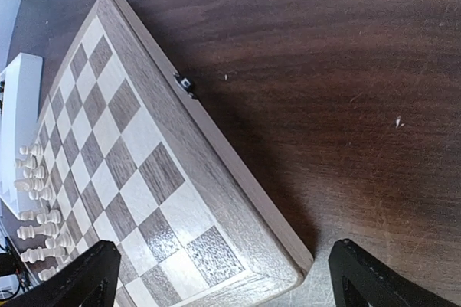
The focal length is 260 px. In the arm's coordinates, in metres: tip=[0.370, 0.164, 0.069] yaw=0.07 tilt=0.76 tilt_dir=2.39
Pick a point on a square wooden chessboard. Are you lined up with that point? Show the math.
Square wooden chessboard: pixel (145, 177)
Spot straight below the gripper: (262, 236)
Offset right in the picture ≈ -0.082 m
Offset up in the picture ≈ 0.027 m
Picture right, in the arm's axes = (cos(yaw), sin(yaw)) = (cos(0.07), sin(0.07)) = (0.998, 0.070)
Picture up, in the arm's axes = (-sin(yaw), cos(yaw)) = (-0.070, 0.998)
Move = offset right × picture right + offset up × picture up = -0.082 × (0.998, 0.070) + 0.027 × (-0.070, 0.998) = (-0.084, 0.021) m
New position = tip + move = (0.370, 0.164) + (-0.084, 0.021) = (0.286, 0.185) m
Length of the move = √((-0.084)² + 0.021²) = 0.087 m
Lined up (within 0.02 m)? 0.087 ≥ 0.02, so no
